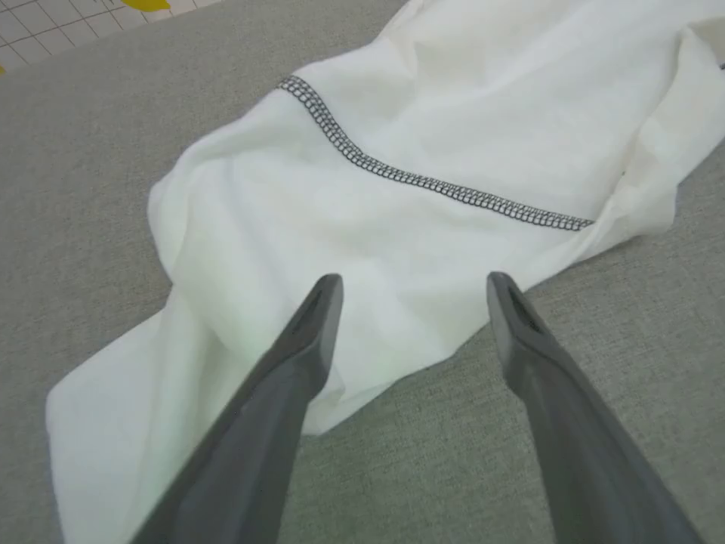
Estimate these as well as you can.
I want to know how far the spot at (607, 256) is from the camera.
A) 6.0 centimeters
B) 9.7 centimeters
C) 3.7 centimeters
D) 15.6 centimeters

D) 15.6 centimeters

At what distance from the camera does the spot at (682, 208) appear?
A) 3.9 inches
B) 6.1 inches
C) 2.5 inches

B) 6.1 inches

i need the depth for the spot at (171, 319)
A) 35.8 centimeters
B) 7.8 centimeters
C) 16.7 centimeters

C) 16.7 centimeters

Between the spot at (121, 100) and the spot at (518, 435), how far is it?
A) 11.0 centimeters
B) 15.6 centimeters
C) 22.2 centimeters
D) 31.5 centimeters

D) 31.5 centimeters

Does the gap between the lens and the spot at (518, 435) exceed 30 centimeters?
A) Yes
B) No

B) No

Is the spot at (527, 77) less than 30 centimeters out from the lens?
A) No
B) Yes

B) Yes

